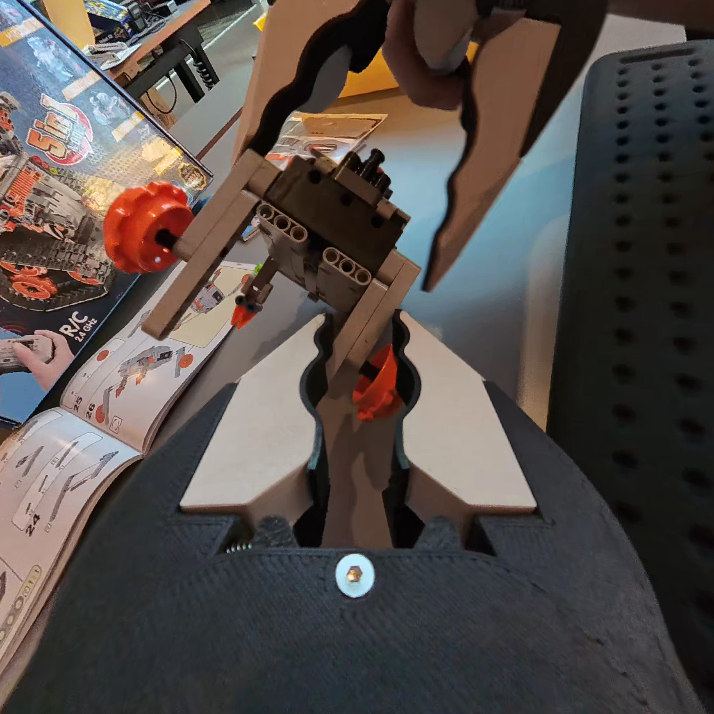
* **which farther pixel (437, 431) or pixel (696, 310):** Pixel (696, 310).
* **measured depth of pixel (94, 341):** 0.336 m.
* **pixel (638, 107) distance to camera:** 0.243 m.
